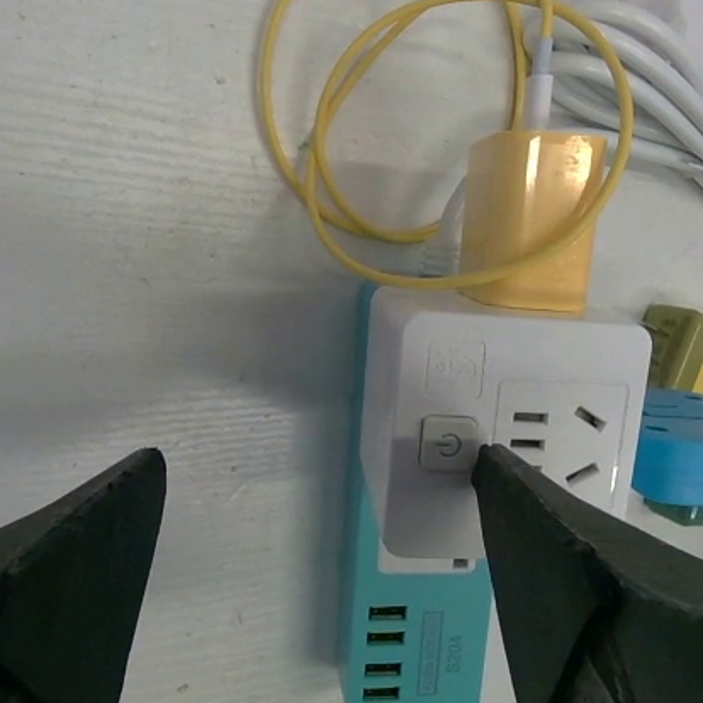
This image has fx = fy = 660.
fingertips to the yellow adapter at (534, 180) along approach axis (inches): 2
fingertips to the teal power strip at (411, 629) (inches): 4
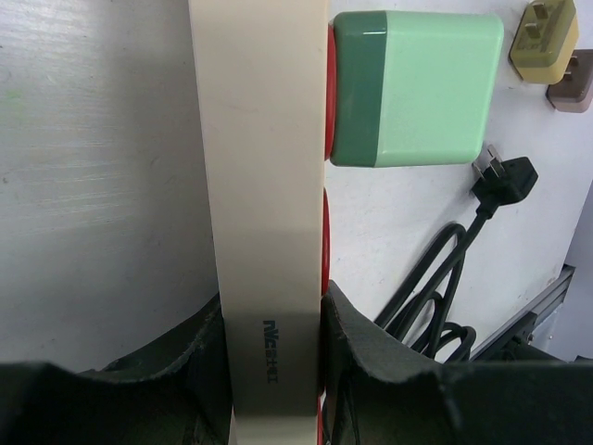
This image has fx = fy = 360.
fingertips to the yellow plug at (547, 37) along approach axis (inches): 6
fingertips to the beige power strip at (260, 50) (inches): 4
